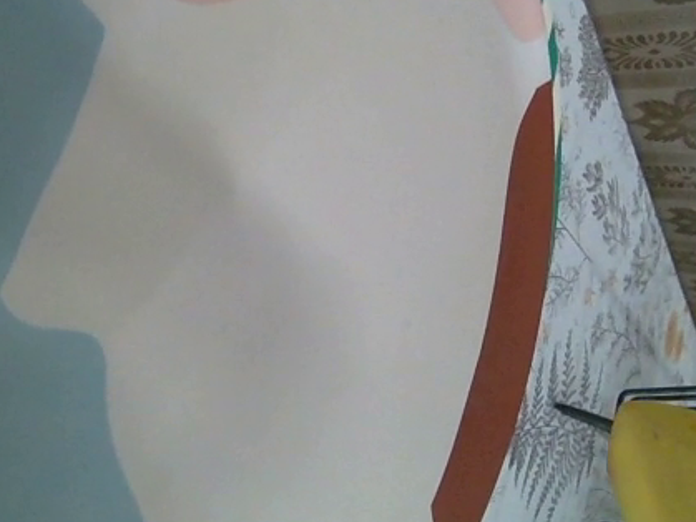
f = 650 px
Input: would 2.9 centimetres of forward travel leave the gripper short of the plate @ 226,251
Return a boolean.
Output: True
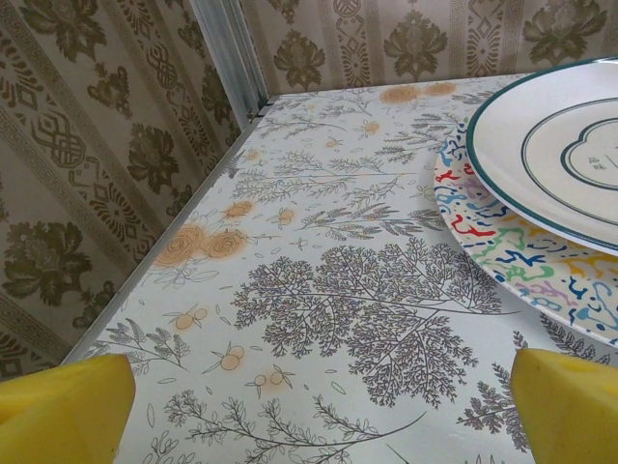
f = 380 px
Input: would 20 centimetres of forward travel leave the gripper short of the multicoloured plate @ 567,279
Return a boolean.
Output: False
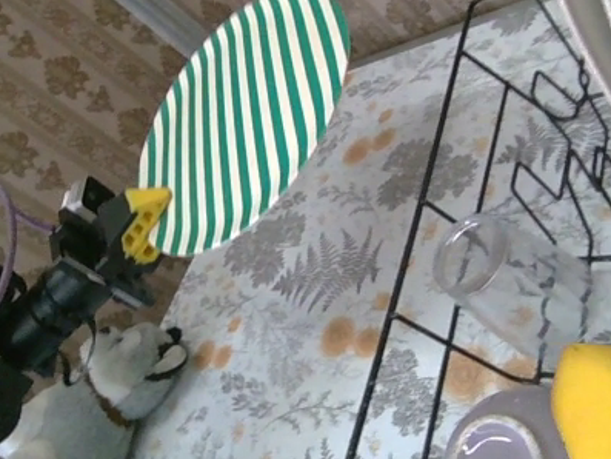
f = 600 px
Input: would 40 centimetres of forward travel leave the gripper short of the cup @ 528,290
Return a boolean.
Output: False
